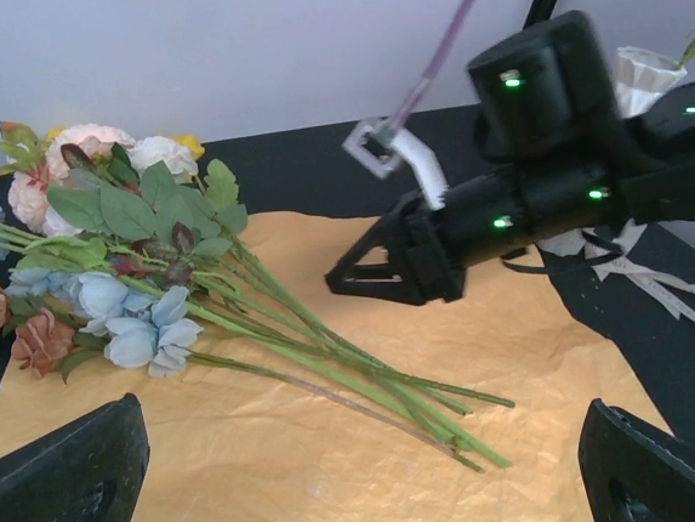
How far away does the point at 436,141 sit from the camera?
30.76 inches

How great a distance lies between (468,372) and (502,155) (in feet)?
0.73

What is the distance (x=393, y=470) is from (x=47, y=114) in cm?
53.0

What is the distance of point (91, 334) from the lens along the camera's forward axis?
0.39 metres

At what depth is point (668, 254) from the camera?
0.65 m

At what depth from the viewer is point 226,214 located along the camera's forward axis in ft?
1.63

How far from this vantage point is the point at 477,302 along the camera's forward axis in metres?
0.52

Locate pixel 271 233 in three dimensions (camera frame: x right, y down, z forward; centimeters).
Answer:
(-8.5, -3.0, 53.8)

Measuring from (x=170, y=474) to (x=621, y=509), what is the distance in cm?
33.1

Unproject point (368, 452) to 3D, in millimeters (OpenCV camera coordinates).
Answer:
(16, 151, 375)

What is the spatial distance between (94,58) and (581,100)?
1.679 ft

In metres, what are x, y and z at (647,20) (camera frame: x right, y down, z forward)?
(0.452, -0.364, 0.704)

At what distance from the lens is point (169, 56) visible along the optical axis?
57.2cm

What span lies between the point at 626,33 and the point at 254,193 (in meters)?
0.64

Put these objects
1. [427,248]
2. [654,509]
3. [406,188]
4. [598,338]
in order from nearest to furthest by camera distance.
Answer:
[654,509], [427,248], [598,338], [406,188]

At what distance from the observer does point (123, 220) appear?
1.305ft

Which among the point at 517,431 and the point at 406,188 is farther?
the point at 406,188

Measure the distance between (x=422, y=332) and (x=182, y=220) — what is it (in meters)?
0.25

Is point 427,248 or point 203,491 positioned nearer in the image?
point 427,248

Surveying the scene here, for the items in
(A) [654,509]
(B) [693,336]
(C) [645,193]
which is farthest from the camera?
(B) [693,336]

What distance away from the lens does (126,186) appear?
0.43 m

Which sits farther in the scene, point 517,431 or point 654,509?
point 517,431

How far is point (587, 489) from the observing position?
0.299ft
